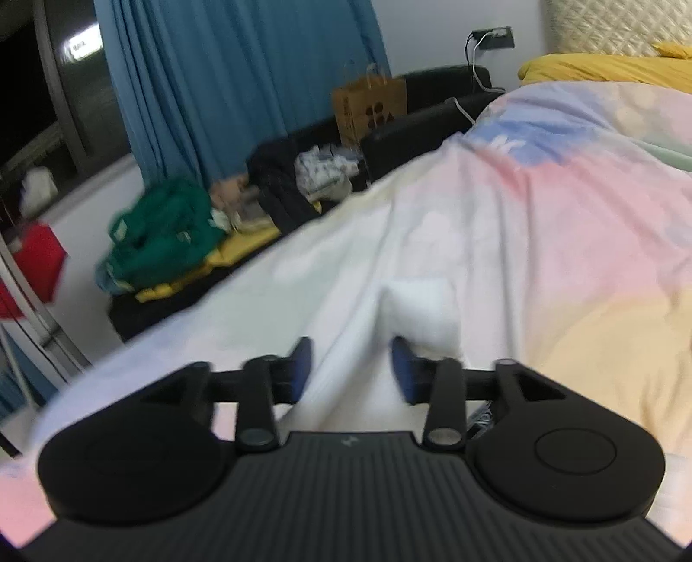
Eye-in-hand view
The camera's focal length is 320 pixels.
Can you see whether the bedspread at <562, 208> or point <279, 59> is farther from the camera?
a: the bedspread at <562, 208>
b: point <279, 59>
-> b
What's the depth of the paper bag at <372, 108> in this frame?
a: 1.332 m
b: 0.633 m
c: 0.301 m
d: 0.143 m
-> a
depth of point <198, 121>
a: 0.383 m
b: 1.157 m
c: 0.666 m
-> b
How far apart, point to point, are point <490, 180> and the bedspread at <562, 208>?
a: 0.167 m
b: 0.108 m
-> b
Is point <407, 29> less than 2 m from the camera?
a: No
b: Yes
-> b
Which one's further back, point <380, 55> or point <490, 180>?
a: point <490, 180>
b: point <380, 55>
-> b
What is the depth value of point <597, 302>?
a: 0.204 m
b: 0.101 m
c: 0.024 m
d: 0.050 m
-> a
